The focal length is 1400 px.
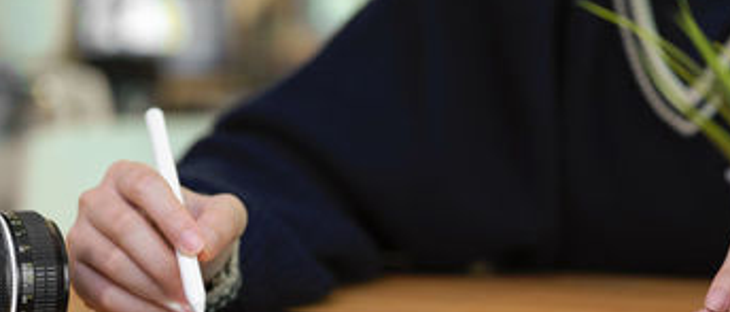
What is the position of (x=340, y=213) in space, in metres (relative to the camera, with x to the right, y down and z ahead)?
(-0.02, 0.05, 1.17)

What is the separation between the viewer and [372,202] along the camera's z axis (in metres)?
1.23

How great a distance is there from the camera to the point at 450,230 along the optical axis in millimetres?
1221

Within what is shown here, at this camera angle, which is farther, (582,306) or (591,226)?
(591,226)

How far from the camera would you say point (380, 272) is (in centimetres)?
116

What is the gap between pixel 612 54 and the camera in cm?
122

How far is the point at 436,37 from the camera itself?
4.12 ft

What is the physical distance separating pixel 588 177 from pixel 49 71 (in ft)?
7.63

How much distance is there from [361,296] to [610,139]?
13.1 inches

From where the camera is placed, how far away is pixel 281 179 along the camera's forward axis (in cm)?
116

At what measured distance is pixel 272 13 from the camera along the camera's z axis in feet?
15.4

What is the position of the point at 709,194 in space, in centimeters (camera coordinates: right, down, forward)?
(29, 3, 119)

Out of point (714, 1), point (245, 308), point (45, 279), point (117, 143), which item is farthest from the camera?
point (117, 143)

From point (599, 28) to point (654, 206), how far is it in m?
0.16

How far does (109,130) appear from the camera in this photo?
1612mm

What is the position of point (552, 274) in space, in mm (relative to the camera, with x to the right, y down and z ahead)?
(156, 99, 1161)

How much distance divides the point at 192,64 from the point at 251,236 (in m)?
3.37

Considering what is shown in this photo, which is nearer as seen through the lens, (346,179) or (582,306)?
(582,306)

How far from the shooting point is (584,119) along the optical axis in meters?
1.23

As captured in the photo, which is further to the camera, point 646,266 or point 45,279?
point 646,266

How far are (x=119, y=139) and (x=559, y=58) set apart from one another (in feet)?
1.85

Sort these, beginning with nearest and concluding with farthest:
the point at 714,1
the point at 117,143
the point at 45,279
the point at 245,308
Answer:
the point at 45,279
the point at 245,308
the point at 714,1
the point at 117,143

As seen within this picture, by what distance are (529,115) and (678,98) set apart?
693mm
